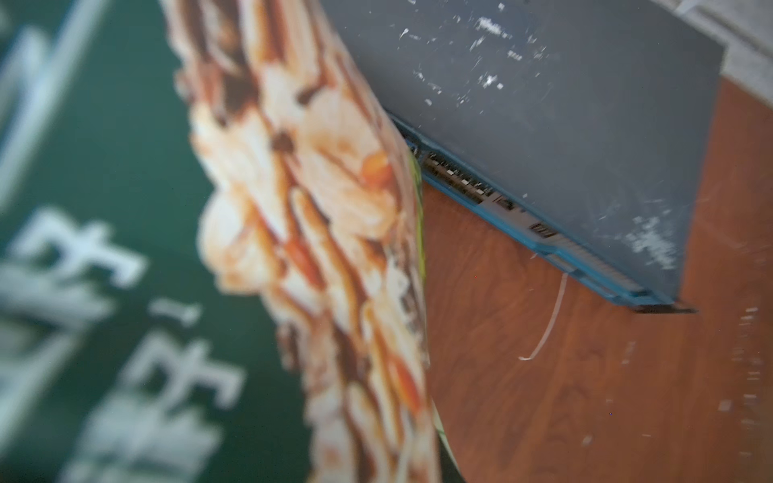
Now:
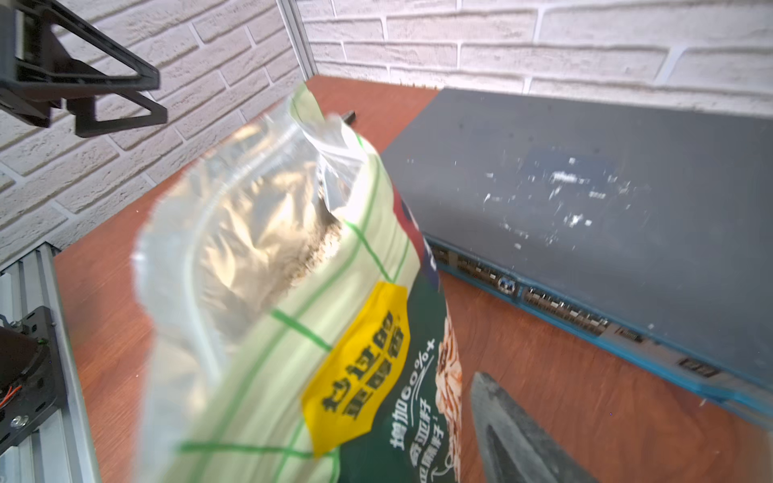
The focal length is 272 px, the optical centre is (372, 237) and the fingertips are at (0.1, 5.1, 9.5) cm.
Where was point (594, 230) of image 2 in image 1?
[502, 95]
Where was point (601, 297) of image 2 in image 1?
[493, 166]
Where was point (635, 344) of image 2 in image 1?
[506, 211]
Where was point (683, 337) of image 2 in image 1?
[544, 205]
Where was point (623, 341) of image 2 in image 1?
[496, 208]
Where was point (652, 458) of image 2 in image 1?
[491, 298]
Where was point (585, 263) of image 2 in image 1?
[487, 131]
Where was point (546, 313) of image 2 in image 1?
[439, 181]
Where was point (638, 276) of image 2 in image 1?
[526, 148]
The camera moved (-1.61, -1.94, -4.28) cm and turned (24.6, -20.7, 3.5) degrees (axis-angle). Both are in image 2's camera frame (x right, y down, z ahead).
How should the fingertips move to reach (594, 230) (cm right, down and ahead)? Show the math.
Same point in image 1: (502, 95)
Lens distortion: small, but non-square pixels can throw off triangulation
Depth by eye ≈ 24.7 cm
Right of the camera = (x - centre x) · depth / focal length = (594 - 372) · 24.7 / 272 = 20.2 cm
Down from the camera = (y - centre y) · depth / focal length = (230 - 237) · 24.7 / 272 = -0.6 cm
Offset = (right, down, depth) - fingertips = (20.2, -0.6, 24.7) - (0.1, 5.1, 9.5) = (20.1, -5.7, 15.2) cm
Between the fingers? no
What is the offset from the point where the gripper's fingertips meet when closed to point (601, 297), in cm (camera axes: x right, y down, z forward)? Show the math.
Same point in image 1: (493, 166)
Lens distortion: small
Corrected for the turn = (493, 166) rotated by (-24.6, 20.7, -3.5) degrees = (633, 271)
Shift in x = 633 - 601 = 32 px
Pixels from centre = 633 - 372 = 261 px
Depth = (focal length · move right - pixels from centre · move ahead) / shift = (272 · (-1.61) - 261 · (-4.28)) / 32 = (-437.92 - (-1117.08)) / 32 = 679.16 / 32 = 21.2 cm
Right of the camera ≈ 17.9 cm
Down from the camera ≈ 4.4 cm
Offset = (right, down, depth) - fingertips = (17.9, 4.4, 21.2) - (0.1, 5.1, 9.5) = (17.8, -0.7, 11.7) cm
Between the fingers? no
